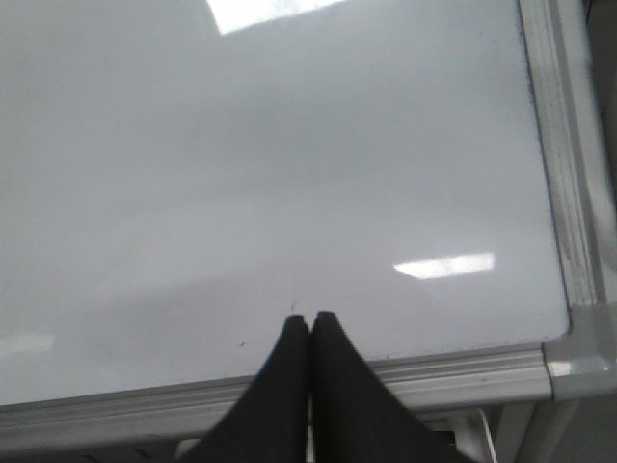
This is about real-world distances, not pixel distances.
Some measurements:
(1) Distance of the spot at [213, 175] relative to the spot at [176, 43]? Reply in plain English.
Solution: ~5.3 cm
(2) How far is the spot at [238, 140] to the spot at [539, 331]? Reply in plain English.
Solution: The distance is about 12.7 cm.
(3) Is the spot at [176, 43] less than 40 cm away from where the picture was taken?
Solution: Yes.
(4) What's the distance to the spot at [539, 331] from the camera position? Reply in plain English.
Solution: Approximately 16.3 cm.
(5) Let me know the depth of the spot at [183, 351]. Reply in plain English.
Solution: 18.0 cm from the camera.
